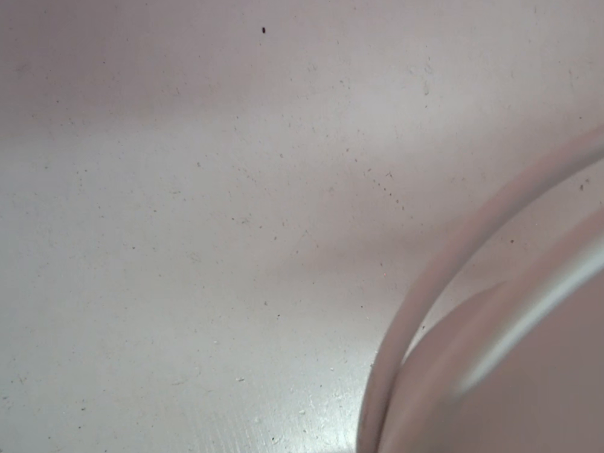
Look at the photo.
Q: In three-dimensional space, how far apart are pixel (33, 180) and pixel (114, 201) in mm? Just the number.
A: 34
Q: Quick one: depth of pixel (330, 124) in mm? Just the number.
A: 213
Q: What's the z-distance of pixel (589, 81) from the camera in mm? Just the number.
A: 219
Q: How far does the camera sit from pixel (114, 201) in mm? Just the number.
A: 210
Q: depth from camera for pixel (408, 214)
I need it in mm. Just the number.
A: 218
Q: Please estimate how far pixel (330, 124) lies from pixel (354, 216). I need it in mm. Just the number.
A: 46
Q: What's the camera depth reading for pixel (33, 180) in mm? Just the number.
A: 208
